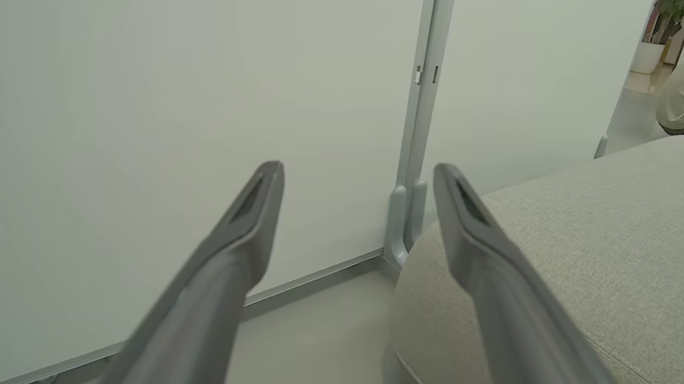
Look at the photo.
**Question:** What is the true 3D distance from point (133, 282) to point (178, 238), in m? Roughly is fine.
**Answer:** about 0.09 m

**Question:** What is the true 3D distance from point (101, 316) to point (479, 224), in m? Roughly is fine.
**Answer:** about 0.66 m

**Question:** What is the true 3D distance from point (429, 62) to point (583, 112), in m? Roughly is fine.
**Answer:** about 0.74 m

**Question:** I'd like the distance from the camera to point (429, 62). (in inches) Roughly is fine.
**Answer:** about 29 in

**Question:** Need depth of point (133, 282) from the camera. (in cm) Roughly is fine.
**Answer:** about 58 cm

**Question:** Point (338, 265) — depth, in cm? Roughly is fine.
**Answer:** about 84 cm

